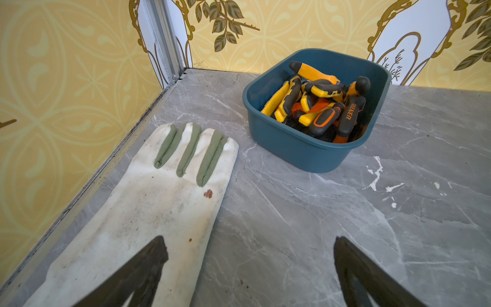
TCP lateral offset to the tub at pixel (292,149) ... 2.2 inches right
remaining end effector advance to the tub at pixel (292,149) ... 4.9 inches
